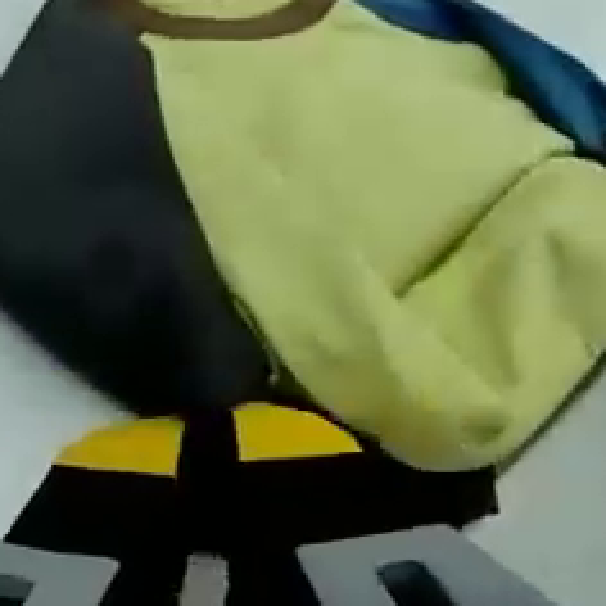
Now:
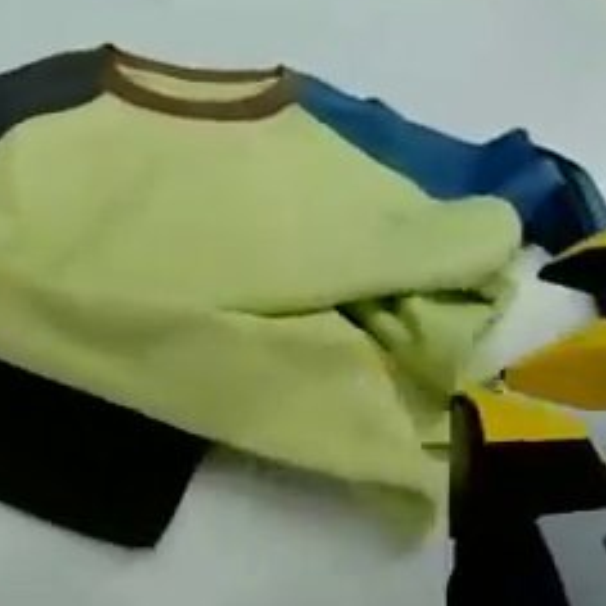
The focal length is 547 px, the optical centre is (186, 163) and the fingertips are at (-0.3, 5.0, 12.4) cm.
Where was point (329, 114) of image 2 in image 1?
[388, 10]
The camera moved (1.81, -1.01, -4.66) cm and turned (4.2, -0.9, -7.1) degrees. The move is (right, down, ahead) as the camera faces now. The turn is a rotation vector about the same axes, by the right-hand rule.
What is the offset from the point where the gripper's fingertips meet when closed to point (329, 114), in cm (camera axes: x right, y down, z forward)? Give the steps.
Match in image 1: (388, 10)
Lens distortion: too large to triangulate
Estimated depth ≈ 33.6 cm
Right of the camera ≈ 9.0 cm
Down from the camera ≈ -3.1 cm
Offset = (right, down, depth) - fingertips = (9.0, -3.1, 33.6) - (-0.3, 5.0, 12.4) = (9.3, -8.1, 21.2) cm
Between the fingers? no
